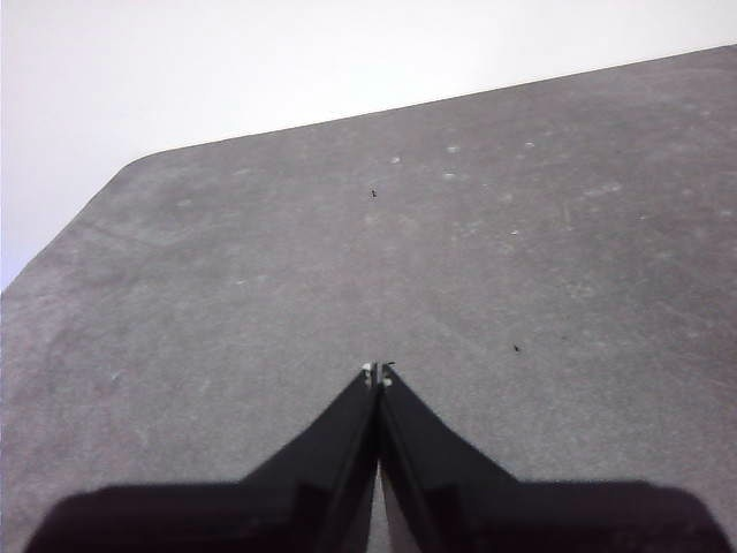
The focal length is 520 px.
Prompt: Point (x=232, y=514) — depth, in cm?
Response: 5.3 cm

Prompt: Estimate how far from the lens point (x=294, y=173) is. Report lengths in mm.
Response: 606 mm

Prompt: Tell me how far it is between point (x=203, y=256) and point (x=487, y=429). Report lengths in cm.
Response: 31.4 cm

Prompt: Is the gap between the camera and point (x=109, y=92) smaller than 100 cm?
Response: yes

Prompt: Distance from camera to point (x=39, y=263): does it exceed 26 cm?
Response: yes

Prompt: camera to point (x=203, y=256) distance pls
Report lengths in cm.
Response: 47.2 cm

